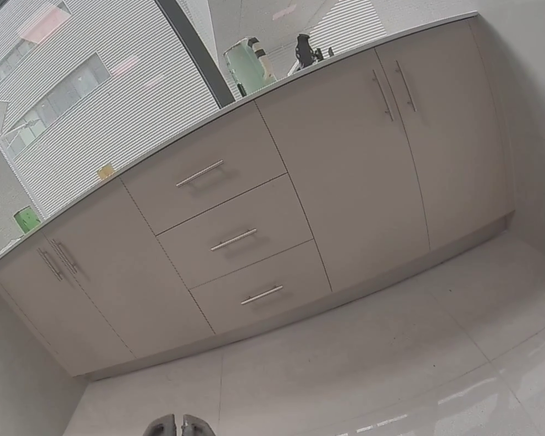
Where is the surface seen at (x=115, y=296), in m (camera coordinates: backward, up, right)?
(-0.886, -0.278, -0.554)

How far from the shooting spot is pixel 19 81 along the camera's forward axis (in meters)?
1.051

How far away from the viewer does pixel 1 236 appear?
0.923 metres

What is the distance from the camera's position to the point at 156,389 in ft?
3.092

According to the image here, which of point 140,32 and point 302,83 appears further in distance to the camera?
point 140,32

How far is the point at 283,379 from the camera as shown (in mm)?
847

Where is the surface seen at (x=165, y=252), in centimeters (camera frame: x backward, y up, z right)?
(-86.5, -10.8, -33.9)

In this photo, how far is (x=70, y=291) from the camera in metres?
0.852

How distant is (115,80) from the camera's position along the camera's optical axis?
117.5 cm

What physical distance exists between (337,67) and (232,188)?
1.457 ft

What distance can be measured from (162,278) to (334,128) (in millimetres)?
706

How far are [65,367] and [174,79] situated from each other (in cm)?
147.8

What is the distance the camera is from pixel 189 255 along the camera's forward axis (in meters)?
0.879

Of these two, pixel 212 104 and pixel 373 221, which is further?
pixel 212 104

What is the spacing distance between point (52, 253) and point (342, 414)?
107.4 centimetres

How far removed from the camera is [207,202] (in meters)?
0.835

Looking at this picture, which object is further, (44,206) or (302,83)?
(44,206)

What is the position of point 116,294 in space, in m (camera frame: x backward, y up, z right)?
(-0.886, -0.269, -0.548)

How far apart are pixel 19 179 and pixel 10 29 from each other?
86.1 cm

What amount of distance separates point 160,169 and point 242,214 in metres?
0.276

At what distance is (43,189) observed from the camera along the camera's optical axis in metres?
1.231
